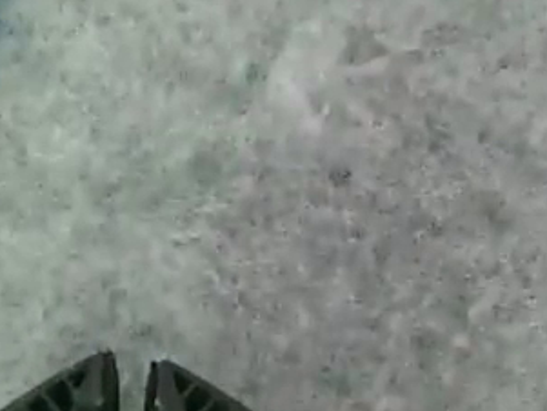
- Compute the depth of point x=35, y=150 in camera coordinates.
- 0.142 m
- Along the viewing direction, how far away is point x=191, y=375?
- 0.121 m
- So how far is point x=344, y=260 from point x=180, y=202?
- 0.032 m
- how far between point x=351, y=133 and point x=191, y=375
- 0.059 m
